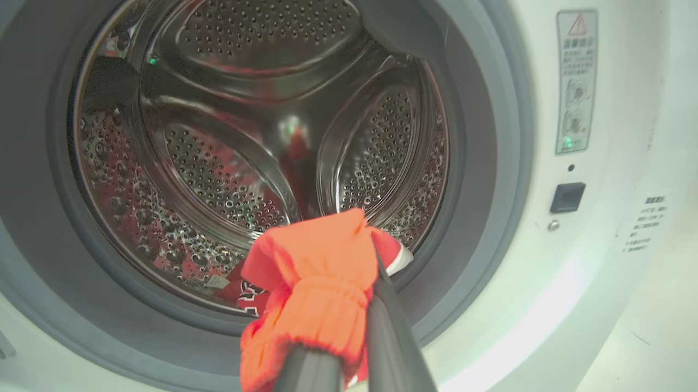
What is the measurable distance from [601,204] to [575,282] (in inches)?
2.28

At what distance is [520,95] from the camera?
0.123 meters

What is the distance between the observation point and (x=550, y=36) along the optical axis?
11.6 centimetres

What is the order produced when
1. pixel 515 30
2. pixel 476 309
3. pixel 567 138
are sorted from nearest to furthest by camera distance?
pixel 515 30, pixel 567 138, pixel 476 309

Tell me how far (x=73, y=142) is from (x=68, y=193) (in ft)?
0.115

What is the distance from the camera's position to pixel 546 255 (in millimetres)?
174

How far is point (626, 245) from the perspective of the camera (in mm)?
160

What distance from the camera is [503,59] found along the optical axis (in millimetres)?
114

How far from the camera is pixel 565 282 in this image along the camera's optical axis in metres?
0.182

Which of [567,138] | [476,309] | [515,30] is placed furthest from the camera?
[476,309]

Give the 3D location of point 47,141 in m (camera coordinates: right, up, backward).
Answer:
(-0.169, 0.032, -0.143)

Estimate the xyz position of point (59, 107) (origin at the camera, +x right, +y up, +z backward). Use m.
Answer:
(-0.169, 0.054, -0.148)

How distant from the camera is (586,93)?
0.430 ft

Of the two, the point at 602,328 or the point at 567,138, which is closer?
the point at 567,138

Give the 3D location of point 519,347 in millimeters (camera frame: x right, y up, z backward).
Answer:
(134, -117, -202)

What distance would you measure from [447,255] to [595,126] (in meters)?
0.116

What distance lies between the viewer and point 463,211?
176 millimetres

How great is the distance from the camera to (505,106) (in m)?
0.124

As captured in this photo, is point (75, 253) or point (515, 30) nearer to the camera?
point (515, 30)

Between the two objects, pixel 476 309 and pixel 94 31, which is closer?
pixel 94 31

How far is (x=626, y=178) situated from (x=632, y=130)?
0.094 feet

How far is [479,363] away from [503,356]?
0.064 ft

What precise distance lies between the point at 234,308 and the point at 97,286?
0.347ft
